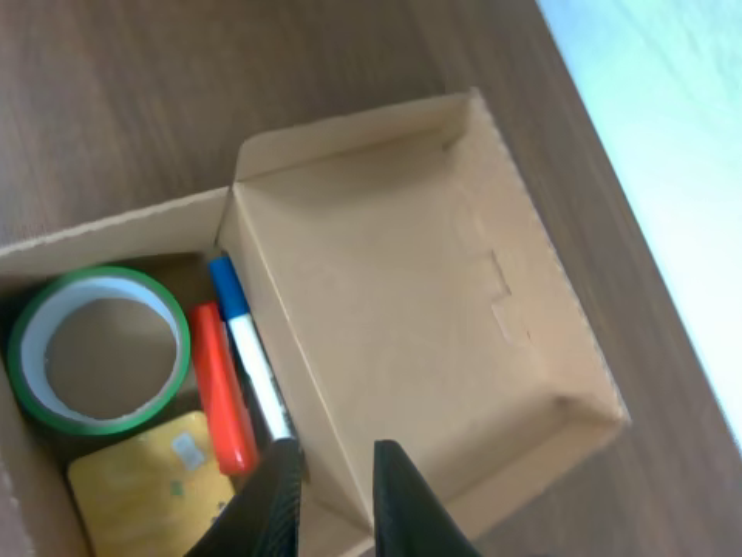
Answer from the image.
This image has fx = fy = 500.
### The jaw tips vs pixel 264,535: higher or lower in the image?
higher

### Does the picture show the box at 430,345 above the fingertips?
yes

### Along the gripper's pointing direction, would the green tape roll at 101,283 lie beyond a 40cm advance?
no

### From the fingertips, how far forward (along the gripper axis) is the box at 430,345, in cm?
16.2cm

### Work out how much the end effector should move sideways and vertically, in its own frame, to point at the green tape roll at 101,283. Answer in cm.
13.6cm left / 5.0cm down

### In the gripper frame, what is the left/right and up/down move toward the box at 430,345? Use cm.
4.9cm right / 7.6cm down

